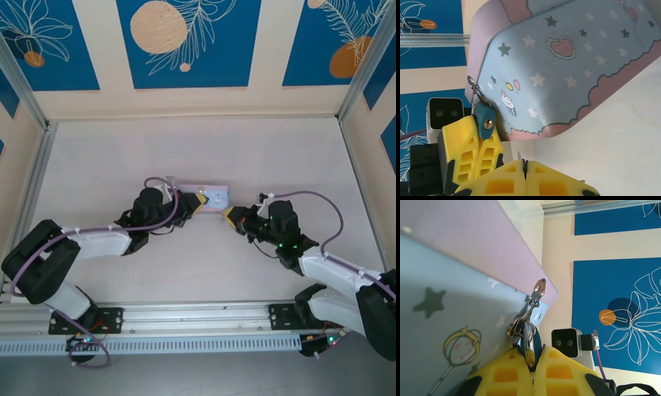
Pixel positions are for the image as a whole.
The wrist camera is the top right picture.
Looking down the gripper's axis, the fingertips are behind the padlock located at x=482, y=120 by 0.049 m.
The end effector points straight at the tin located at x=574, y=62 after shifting 0.025 m right and 0.052 m up.
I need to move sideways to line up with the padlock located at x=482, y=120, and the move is 0.034 m left.
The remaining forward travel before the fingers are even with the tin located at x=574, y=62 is 0.025 m.
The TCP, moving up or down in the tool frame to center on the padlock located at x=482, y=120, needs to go 0.002 m up.
